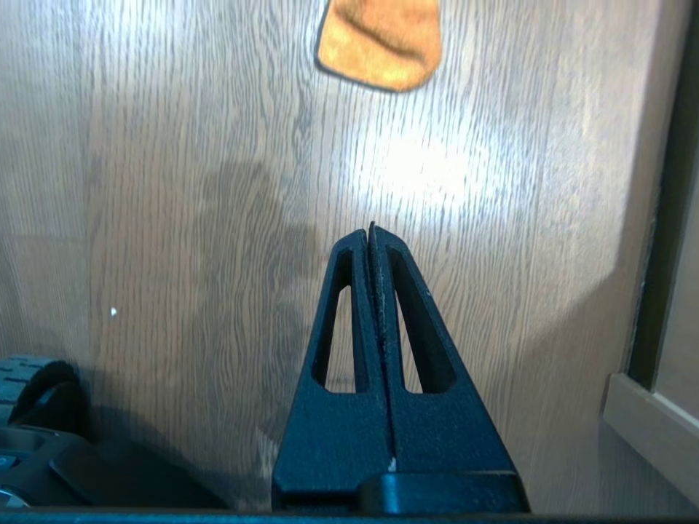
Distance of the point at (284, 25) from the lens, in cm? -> 48.7 centimetres
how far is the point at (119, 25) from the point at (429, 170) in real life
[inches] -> 14.4 inches
